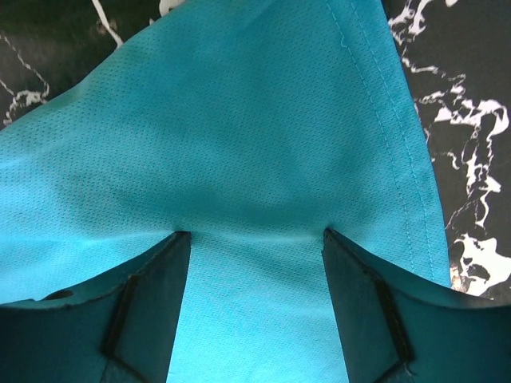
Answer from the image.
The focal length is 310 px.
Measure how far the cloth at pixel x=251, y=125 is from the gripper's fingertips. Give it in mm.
~53 millimeters
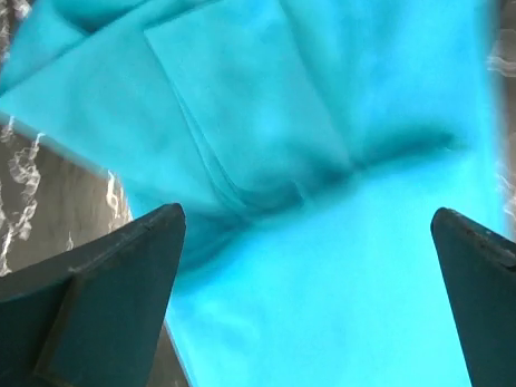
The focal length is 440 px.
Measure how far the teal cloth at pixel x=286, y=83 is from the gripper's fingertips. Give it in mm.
~106 millimeters
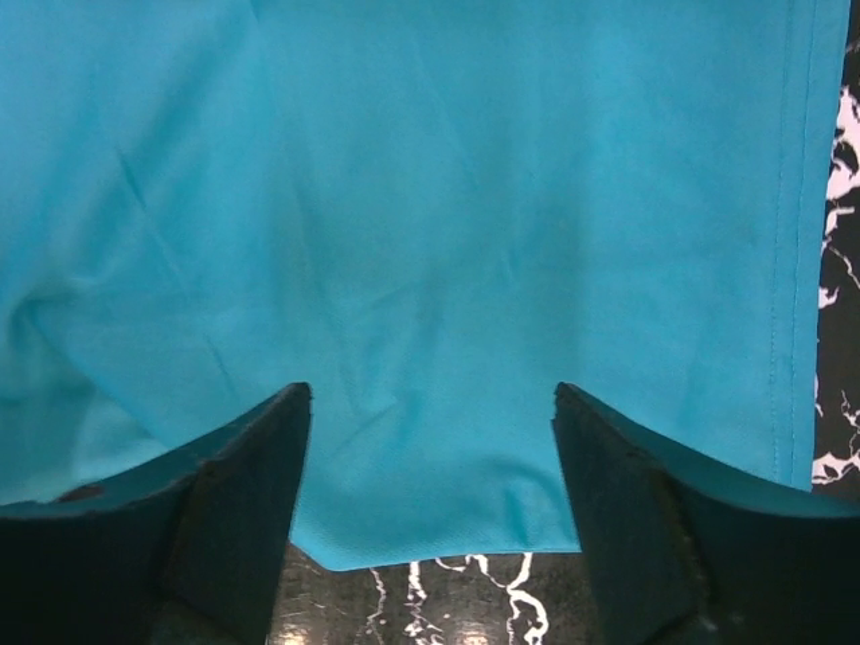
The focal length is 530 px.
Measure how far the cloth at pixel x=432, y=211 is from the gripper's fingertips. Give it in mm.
~97 millimeters
